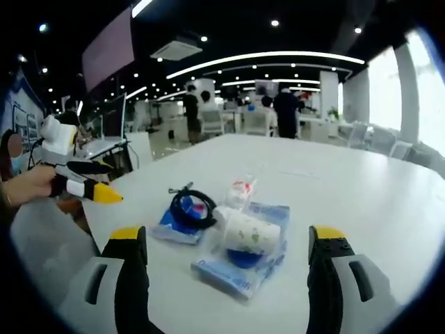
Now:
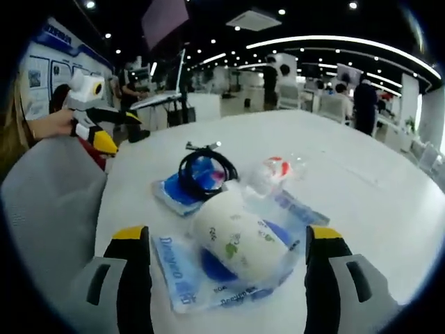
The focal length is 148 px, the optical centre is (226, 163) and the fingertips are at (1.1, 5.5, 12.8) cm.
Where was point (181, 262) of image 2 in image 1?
[222, 269]
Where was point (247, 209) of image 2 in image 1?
[249, 216]
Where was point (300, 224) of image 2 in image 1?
[272, 216]
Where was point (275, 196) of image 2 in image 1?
[248, 207]
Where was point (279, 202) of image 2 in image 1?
[252, 210]
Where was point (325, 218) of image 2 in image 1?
[285, 207]
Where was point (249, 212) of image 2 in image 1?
[251, 217]
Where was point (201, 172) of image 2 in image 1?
[188, 209]
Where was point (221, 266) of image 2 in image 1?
[249, 254]
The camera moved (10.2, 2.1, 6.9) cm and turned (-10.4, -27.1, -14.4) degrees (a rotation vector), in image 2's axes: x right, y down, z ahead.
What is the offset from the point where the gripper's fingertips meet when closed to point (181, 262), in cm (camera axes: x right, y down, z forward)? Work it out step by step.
In image 1: (222, 269)
Lens distortion: large, but it mostly cancels out here
Without the rotation = (222, 269) rotated by (10.4, 27.1, 14.4) degrees = (269, 242)
Shift in x = 269 - 181 = 88 px
Pixels from centre = 269 - 226 = 43 px
Depth = (focal length * move right - pixels from centre * move ahead) / shift = (148 * 10.2 - 43 * 6.9) / 88 = (1509.6 - 296.7) / 88 = 1212.9 / 88 = 13.8 cm
Right of the camera: about -5.2 cm
Down from the camera: about 11.5 cm
Offset = (right, down, depth) - fingertips = (-5.2, 11.5, 13.8) - (1.1, 5.5, 12.8) = (-6.3, 6.0, 1.0) cm
Between the fingers? no
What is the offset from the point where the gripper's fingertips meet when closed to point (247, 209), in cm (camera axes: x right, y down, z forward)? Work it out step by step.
In image 1: (249, 216)
Lens distortion: small
Without the rotation = (249, 216) rotated by (10.4, 27.1, 14.4) degrees = (315, 208)
Shift in x = 315 - 247 = 68 px
Pixels from centre = 315 - 226 = 89 px
Depth = (focal length * move right - pixels from centre * move ahead) / shift = (148 * 10.2 - 89 * 6.9) / 68 = (1509.6 - 614.1) / 68 = 895.5 / 68 = 13.2 cm
Right of the camera: about 2.0 cm
Down from the camera: about 4.3 cm
Offset = (right, down, depth) - fingertips = (2.0, 4.3, 13.2) - (1.1, 5.5, 12.8) = (0.9, -1.2, 0.4) cm
Between the fingers? maybe
